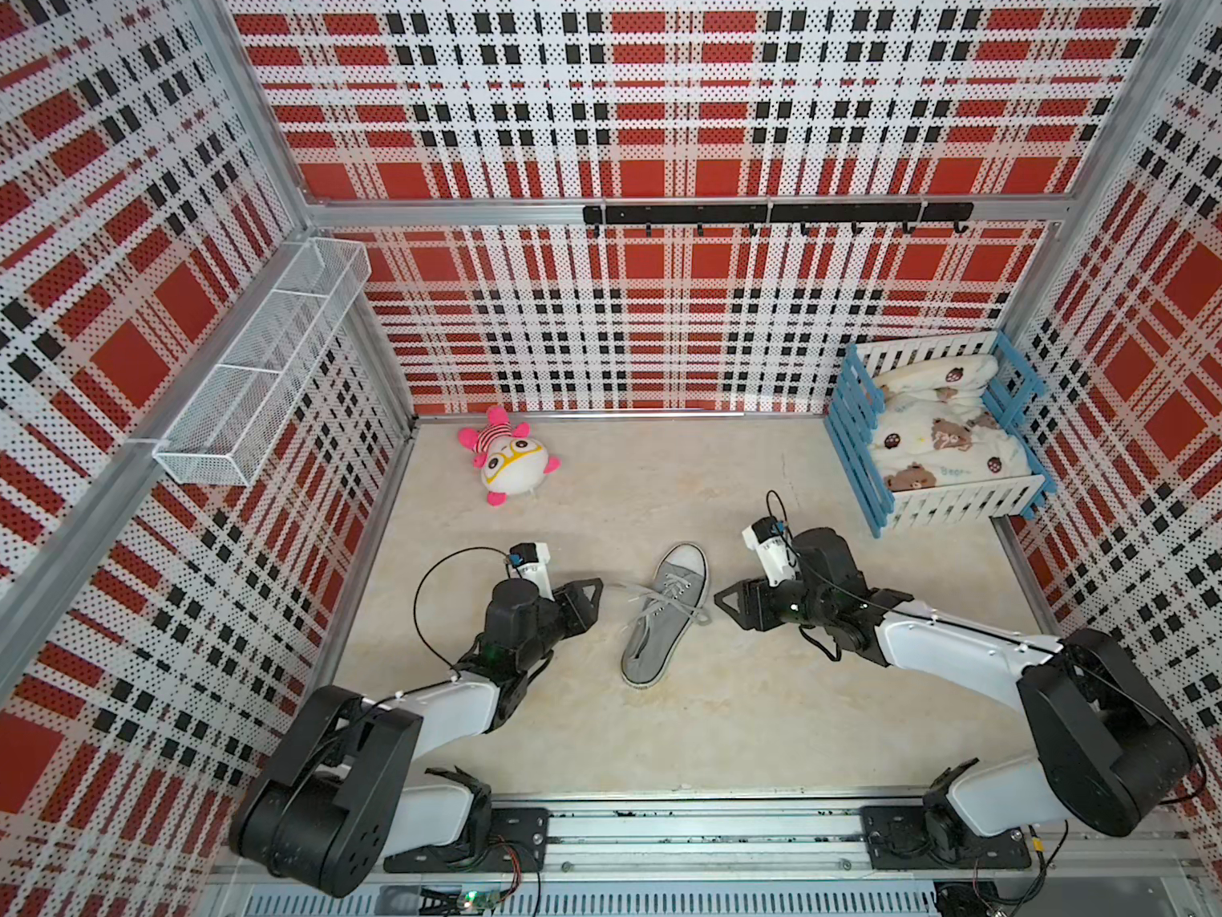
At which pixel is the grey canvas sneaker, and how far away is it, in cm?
(681, 580), 94.4 cm
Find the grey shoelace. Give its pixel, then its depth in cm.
(673, 589), 92.9 cm
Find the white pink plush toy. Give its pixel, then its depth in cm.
(509, 460), 106.0 cm
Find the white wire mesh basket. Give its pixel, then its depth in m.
(213, 441), 0.689 m
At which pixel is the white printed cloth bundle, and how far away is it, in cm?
(933, 426), 106.4 cm
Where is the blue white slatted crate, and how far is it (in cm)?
(913, 510), 102.1 cm
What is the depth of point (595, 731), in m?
0.842
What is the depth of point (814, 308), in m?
1.096
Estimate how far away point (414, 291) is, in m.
1.062
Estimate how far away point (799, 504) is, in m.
1.096
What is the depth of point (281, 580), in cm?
88.1
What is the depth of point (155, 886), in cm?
65.5
